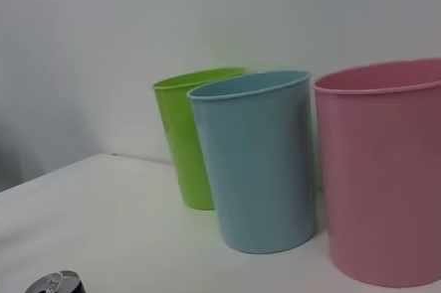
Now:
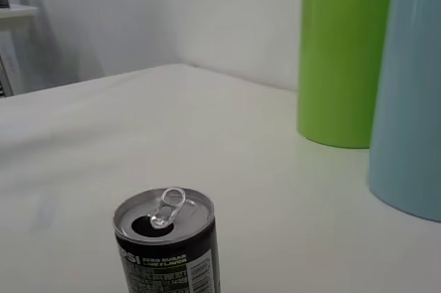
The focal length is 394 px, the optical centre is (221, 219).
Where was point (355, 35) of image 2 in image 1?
[197, 137]
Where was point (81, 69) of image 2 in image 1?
[22, 167]
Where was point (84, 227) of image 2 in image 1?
out of view
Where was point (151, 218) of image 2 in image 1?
[46, 291]
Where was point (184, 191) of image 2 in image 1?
[62, 273]
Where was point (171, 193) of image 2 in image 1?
[55, 275]
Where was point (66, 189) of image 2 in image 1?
[10, 279]
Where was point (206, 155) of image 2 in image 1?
[115, 234]
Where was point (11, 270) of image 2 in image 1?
out of view
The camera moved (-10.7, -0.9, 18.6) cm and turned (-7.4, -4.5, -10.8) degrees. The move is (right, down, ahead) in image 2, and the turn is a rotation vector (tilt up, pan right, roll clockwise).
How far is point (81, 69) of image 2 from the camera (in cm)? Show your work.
In image 1: (22, 167)
Lens distortion: small
Without the rotation = (22, 167) rotated by (7.4, 4.5, 10.8) degrees = (72, 83)
Disparity in y = 83 - 69 = 14 px
Pixels from centre = 83 - 219 = -136 px
Depth = (focal length × move down - pixels from centre × move ahead) / disparity = (394 × (-0.9) - (-136) × 18.6) / 14 = (-354.6 - (-2529.6)) / 14 = 2175 / 14 = 155.4 cm
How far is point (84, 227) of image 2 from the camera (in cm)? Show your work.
In image 1: out of view, so can't triangulate
Depth ≈ 38.3 cm
